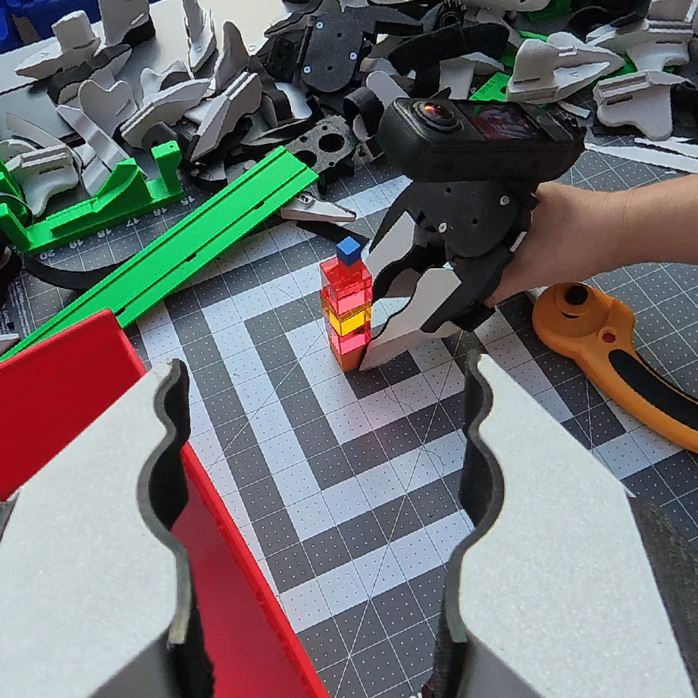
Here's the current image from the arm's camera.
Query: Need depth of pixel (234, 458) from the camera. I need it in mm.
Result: 418 mm from the camera.
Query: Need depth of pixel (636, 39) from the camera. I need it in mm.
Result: 589 mm from the camera.
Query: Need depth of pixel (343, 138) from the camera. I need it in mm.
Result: 550 mm from the camera.
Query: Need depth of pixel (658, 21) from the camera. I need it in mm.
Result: 589 mm from the camera.
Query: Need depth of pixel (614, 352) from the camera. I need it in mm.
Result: 422 mm from the camera.
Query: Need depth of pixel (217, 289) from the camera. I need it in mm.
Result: 495 mm from the camera.
